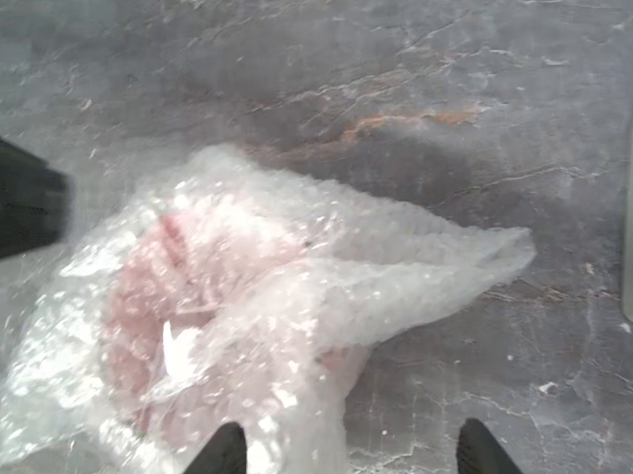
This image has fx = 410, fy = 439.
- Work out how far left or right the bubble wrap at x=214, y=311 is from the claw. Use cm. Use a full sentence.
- The left-right offset of the bubble wrap at x=214, y=311 with respect to the end effector is 5.2 centimeters left.
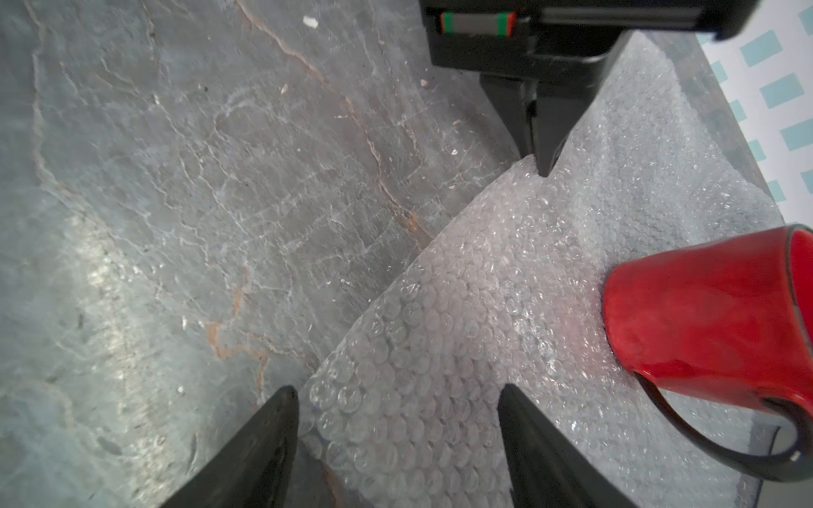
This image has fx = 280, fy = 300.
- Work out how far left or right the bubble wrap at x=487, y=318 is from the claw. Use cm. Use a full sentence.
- The left-right offset of the bubble wrap at x=487, y=318 with respect to the end effector is 4.9 centimeters right.
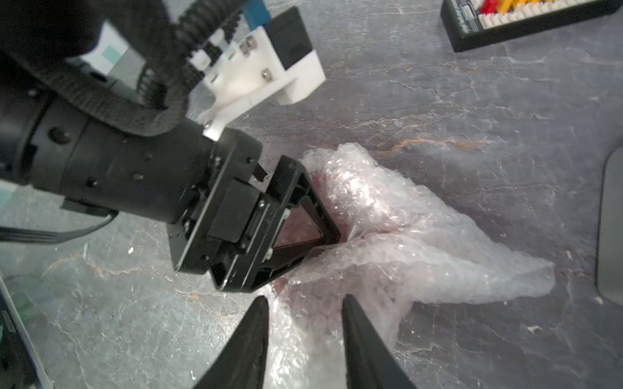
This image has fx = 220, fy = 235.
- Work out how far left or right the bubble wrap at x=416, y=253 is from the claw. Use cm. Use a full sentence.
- The left-right offset of the bubble wrap at x=416, y=253 with respect to the end effector is 5.1 centimeters right.
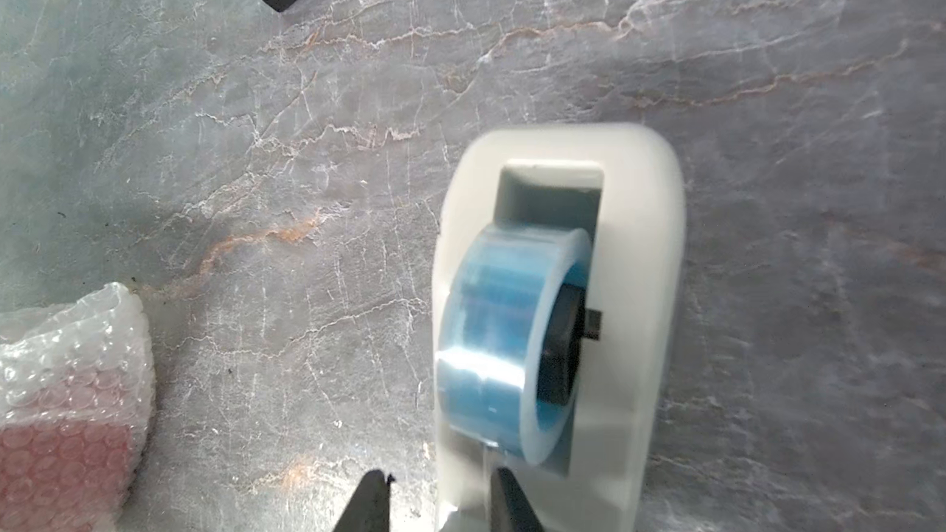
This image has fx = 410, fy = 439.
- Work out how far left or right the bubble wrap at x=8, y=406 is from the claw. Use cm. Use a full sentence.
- The left-right offset of the bubble wrap at x=8, y=406 with respect to the end effector is 16.4 centimeters left.
